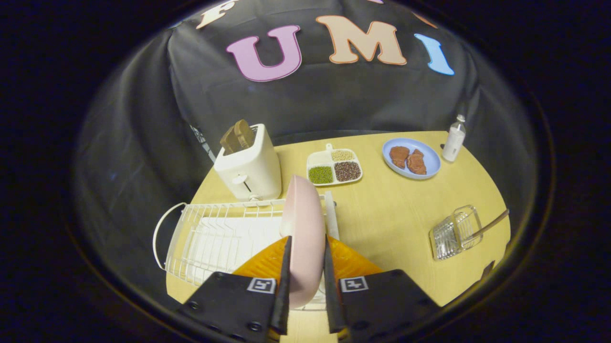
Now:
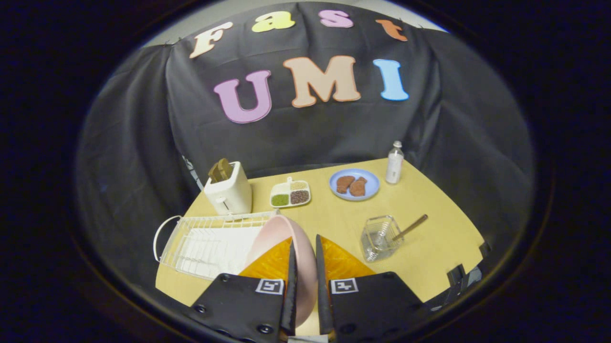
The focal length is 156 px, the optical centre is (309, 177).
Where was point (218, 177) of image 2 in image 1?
[235, 146]
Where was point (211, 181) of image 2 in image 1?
[224, 151]
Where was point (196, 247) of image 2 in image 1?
[209, 246]
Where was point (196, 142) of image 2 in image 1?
[206, 109]
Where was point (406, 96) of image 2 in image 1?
[452, 72]
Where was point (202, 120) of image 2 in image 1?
[212, 82]
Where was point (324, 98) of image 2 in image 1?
[368, 57]
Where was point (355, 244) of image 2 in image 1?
[423, 238]
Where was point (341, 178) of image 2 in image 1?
[394, 149]
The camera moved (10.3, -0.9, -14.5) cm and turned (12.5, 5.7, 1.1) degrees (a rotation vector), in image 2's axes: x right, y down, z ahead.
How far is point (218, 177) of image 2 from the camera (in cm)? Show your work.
Match in image 1: (235, 146)
Lens distortion: too large to triangulate
Depth by eye: about 49.1 cm
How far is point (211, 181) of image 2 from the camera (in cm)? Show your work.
Match in image 1: (224, 151)
Lens distortion: too large to triangulate
Depth by eye: about 47.7 cm
